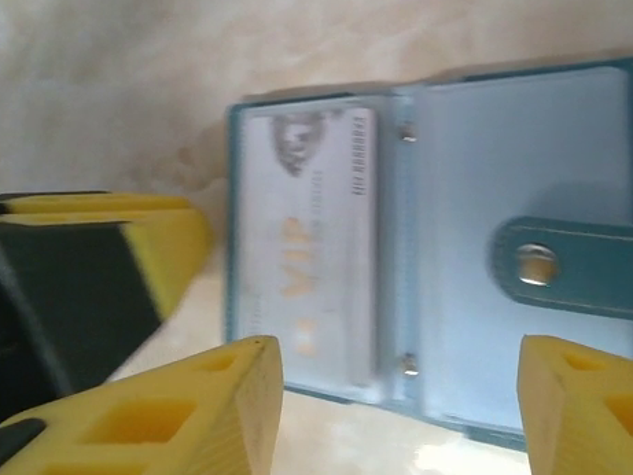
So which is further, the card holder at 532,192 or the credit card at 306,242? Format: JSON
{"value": "credit card"}
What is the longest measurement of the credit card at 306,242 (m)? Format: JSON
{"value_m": 0.09}
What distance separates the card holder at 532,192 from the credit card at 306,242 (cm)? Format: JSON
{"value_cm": 8}
